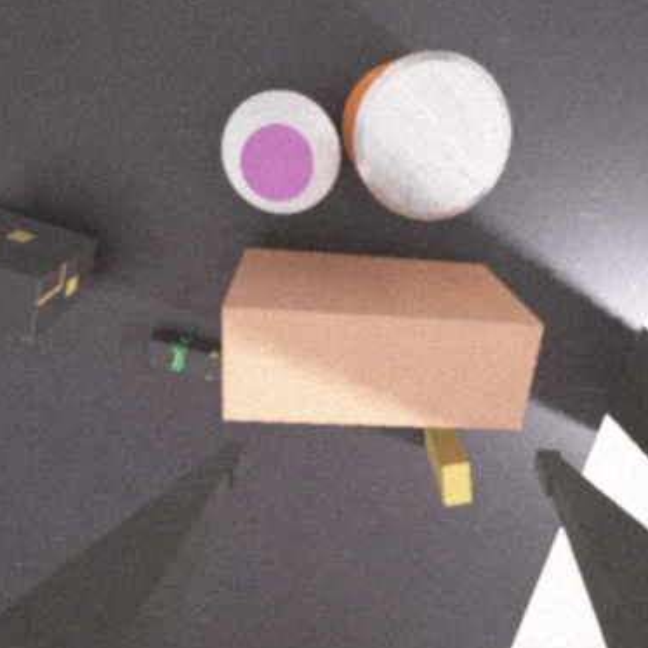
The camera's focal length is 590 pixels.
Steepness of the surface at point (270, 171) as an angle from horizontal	0°
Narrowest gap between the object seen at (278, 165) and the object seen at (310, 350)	4 centimeters
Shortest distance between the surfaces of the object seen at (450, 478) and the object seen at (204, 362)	15 centimeters
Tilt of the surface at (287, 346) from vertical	90°
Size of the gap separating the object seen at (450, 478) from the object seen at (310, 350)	5 centimeters
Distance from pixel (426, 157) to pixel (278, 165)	7 centimeters
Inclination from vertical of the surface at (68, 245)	0°
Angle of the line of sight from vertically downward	21°
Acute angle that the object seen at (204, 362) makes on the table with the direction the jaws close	18°
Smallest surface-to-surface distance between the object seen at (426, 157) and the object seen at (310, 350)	5 centimeters
